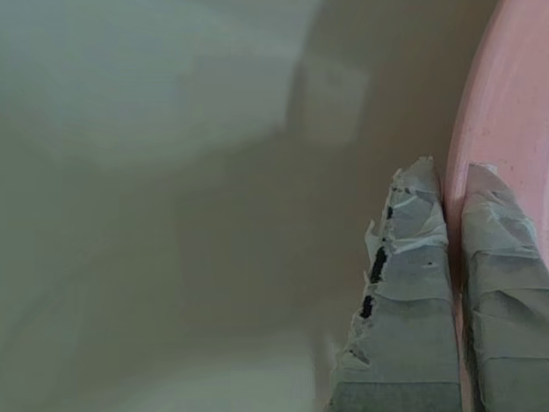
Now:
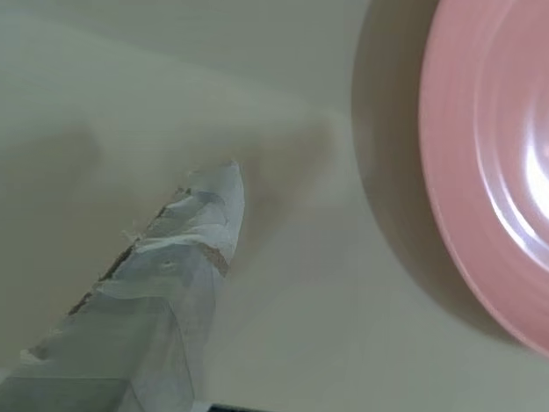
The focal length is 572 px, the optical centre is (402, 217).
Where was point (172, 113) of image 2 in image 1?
[133, 143]
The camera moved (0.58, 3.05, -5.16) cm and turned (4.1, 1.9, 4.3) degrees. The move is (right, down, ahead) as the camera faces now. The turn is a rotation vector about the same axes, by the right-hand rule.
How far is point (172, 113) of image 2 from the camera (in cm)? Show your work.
Same point in image 1: (133, 143)
Lens distortion: small
Without the rotation = (133, 143) rotated by (-4.1, -1.9, -4.3) degrees = (108, 205)
Disparity in y = 205 - 113 = 92 px
Pixels from centre = 205 - 217 = -12 px
Depth = (focal length · move down - pixels from centre · move ahead) / disparity = (572 · 3.05 - (-12) · (-5.16)) / 92 = (1744.6 - 61.92) / 92 = 1682.68 / 92 = 18.3 cm
